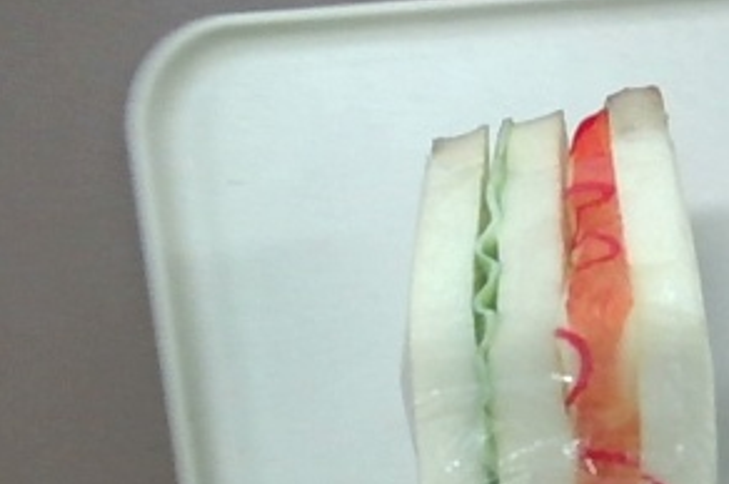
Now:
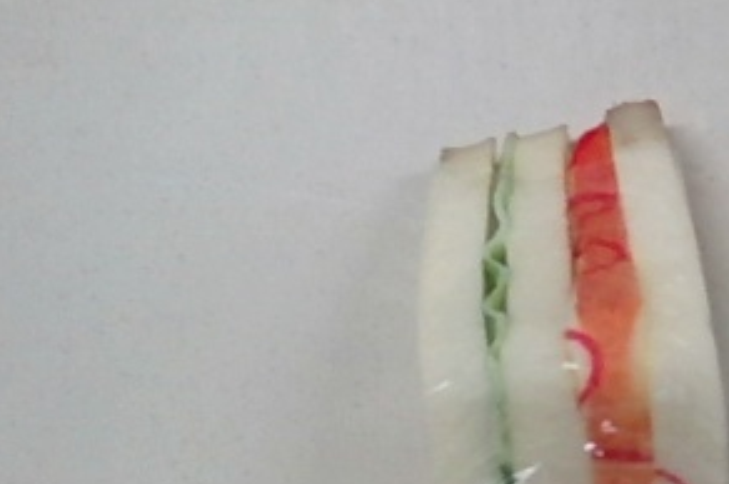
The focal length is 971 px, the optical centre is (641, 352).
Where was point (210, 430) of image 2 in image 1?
hidden
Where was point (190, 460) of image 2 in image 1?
hidden
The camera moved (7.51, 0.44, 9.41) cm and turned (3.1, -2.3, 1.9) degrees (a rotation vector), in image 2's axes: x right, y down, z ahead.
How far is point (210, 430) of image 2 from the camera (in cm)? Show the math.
Same point in image 1: hidden, so can't triangulate
Depth by eye: about 21.8 cm
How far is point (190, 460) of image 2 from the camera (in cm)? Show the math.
Same point in image 1: hidden, so can't triangulate
Depth by eye: about 21.9 cm
